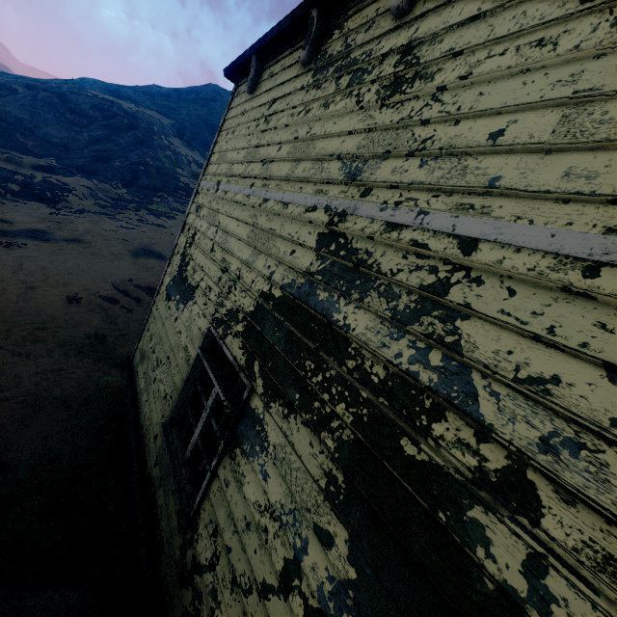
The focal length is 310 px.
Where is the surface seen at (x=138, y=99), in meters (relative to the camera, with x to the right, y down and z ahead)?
(-20.46, -25.10, 37.09)

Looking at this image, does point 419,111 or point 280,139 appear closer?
point 419,111

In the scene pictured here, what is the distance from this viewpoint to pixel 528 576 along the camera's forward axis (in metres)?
1.05

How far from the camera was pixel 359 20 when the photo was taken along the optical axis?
9.61 feet

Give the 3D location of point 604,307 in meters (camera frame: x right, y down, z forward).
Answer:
(1.05, -0.01, 1.09)

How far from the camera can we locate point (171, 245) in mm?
15906

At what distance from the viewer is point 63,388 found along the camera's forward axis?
257 inches

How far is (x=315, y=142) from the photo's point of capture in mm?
2984

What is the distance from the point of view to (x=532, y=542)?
1064mm

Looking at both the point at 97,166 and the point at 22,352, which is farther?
the point at 97,166

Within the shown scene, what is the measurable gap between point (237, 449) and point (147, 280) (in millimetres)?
11620

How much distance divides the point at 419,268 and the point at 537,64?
1.10 metres

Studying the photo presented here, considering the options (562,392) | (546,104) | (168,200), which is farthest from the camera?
(168,200)

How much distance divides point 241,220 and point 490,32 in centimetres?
288

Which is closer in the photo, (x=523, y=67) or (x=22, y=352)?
(x=523, y=67)

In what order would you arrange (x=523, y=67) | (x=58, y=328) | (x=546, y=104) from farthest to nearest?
(x=58, y=328) → (x=523, y=67) → (x=546, y=104)

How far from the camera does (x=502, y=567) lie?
1.11m

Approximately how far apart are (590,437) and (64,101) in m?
37.4

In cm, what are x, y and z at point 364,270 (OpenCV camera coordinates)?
(37, -25, 203)

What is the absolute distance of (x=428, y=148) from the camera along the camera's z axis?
6.14 feet

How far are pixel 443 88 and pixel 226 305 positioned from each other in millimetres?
2800

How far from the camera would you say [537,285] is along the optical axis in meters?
1.27

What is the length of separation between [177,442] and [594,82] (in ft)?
14.6
